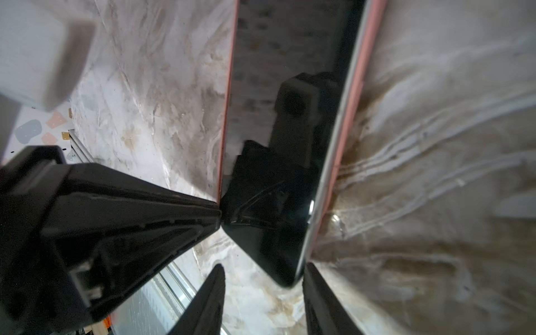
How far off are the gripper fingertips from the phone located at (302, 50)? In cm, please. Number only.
10.1
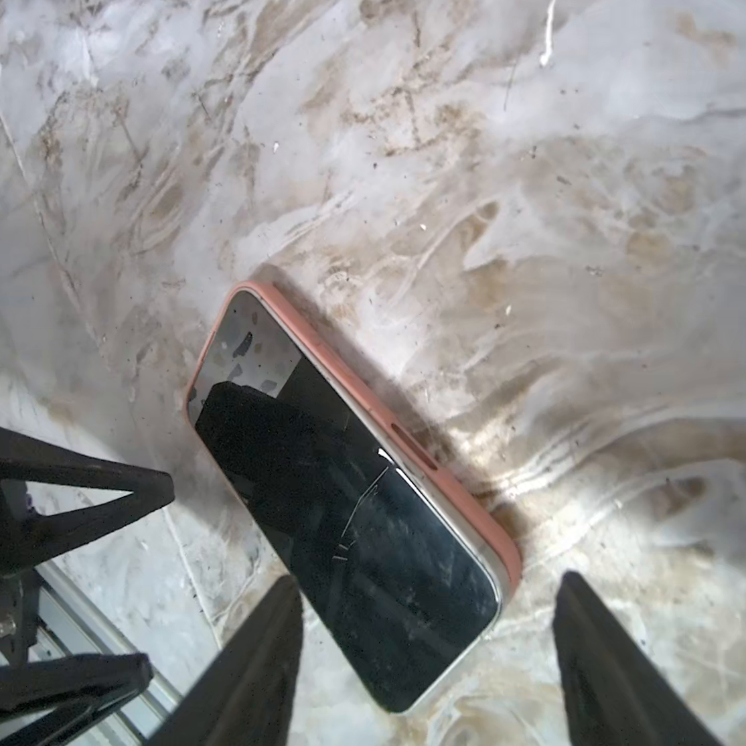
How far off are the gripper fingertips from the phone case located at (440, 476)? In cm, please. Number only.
5.8
